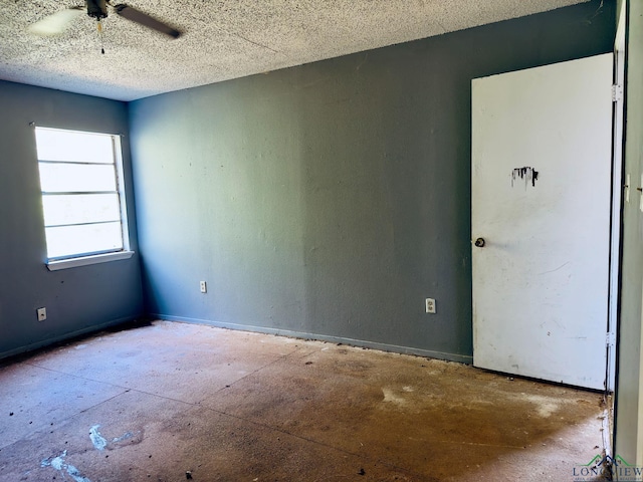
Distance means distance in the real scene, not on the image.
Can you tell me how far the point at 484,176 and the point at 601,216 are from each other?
0.71 meters

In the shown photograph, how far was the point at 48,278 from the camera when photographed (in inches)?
163

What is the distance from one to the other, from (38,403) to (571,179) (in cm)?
368

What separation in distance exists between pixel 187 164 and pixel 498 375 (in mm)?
3443

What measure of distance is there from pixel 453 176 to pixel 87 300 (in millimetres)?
3753

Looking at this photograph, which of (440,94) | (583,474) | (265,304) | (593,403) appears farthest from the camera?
(265,304)

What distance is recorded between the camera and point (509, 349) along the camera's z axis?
9.55ft

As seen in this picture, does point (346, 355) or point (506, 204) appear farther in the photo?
point (346, 355)

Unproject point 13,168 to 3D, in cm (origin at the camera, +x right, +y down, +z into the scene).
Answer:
(-273, -64, 386)

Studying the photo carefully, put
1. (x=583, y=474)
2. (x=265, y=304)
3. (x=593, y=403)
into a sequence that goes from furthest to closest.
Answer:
(x=265, y=304), (x=593, y=403), (x=583, y=474)

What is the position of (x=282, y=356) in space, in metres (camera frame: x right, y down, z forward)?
(-0.31, 0.94, 3.53)

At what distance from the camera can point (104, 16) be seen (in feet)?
8.09

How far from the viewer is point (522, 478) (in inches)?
75.2

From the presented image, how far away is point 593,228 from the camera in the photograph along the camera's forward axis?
102 inches

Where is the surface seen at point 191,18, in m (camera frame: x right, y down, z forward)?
(-0.80, -1.37, 2.68)

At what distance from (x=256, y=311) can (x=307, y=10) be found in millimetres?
2676

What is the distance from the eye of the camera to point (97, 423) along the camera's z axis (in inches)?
102

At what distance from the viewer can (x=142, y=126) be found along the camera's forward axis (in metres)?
4.74

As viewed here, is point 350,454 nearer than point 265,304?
Yes

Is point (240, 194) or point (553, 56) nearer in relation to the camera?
point (553, 56)

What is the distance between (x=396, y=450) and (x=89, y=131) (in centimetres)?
419

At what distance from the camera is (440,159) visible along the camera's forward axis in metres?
3.16

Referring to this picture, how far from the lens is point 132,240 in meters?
4.91
